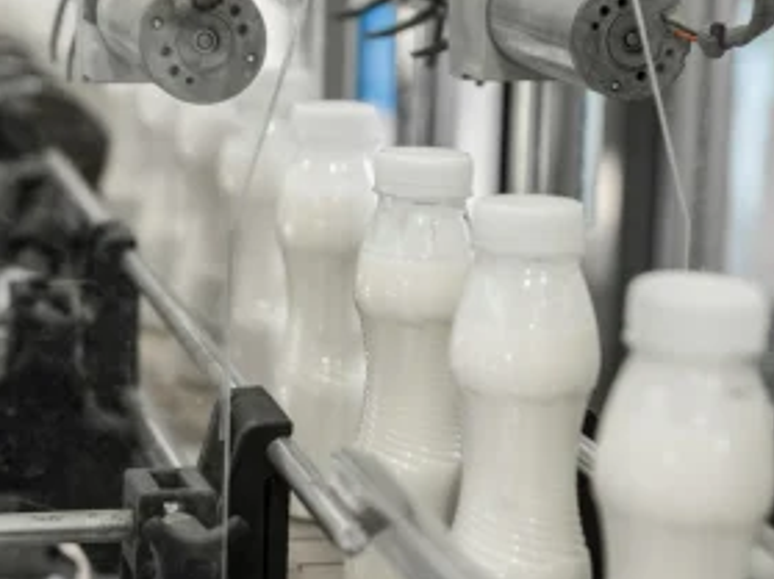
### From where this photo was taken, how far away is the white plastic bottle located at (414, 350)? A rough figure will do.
1.05 metres

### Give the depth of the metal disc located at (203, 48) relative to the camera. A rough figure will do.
1.00 metres

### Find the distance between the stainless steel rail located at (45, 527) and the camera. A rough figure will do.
1.12 metres

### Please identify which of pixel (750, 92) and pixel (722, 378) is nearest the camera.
Pixel (722, 378)

